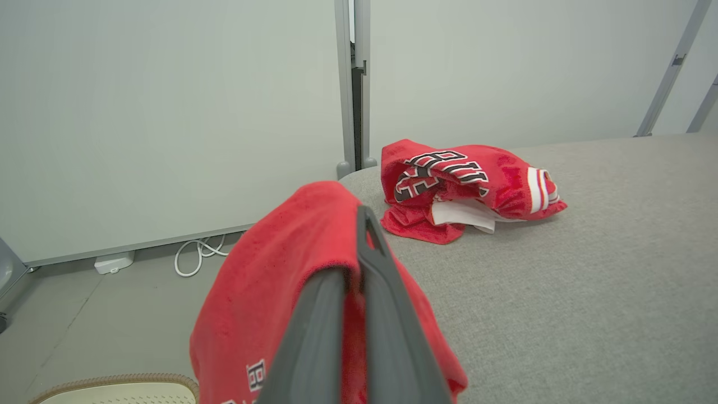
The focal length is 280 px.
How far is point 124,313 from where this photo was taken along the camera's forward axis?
0.66 meters

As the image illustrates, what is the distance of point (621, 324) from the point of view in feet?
0.71

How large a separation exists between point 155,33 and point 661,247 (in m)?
0.86

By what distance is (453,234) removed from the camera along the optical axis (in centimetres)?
30.9

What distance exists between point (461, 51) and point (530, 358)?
0.70 meters

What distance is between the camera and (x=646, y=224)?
1.024 feet

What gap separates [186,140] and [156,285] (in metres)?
0.41

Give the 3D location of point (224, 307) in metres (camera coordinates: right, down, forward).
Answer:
(-0.056, 0.046, 0.116)

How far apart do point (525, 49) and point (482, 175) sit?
26.23 inches

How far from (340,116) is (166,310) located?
65.2 centimetres

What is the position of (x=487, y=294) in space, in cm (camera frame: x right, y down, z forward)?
(12.1, 8.8, 25.2)

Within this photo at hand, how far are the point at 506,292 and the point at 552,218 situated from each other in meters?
0.14

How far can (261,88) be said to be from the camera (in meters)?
0.63

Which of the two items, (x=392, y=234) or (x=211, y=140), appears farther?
(x=211, y=140)

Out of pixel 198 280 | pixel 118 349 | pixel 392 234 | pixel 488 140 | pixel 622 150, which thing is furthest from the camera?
pixel 488 140

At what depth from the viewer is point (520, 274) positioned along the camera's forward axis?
266mm

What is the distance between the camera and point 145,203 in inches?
27.74

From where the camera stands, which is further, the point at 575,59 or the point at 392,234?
the point at 575,59

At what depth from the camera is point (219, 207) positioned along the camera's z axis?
76.3 centimetres

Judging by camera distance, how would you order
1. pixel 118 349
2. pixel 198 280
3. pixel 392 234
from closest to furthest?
pixel 392 234 → pixel 118 349 → pixel 198 280

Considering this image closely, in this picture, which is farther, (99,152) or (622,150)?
(99,152)

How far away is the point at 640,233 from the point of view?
30.0 centimetres

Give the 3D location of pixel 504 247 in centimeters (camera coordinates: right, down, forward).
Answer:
(16.1, 5.2, 29.6)
